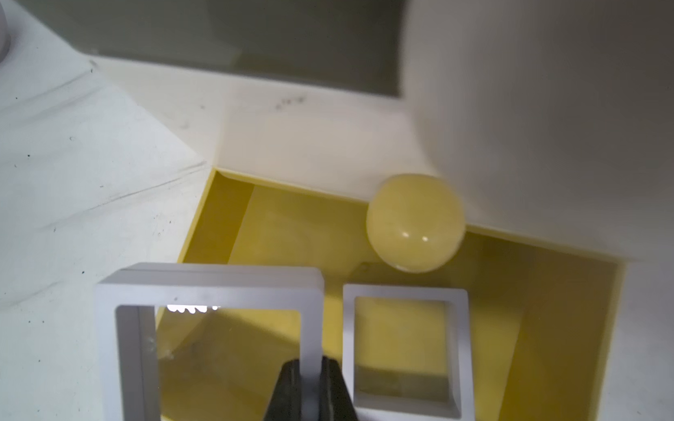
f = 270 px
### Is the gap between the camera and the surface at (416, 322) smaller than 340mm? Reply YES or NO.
YES

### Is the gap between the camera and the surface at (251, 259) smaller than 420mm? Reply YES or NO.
YES

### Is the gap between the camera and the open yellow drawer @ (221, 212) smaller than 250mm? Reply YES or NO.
YES

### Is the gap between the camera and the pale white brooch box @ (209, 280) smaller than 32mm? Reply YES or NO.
NO

